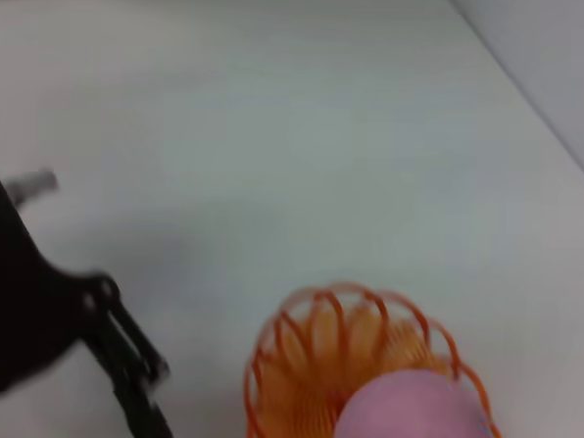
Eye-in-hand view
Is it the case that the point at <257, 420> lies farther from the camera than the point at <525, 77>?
Nope
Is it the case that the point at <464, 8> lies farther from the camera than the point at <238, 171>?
Yep
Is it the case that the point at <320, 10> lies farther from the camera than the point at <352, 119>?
Yep
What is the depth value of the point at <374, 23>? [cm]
56.8
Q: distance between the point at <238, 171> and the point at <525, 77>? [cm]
26.9
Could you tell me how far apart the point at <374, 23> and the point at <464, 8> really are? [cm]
9.5
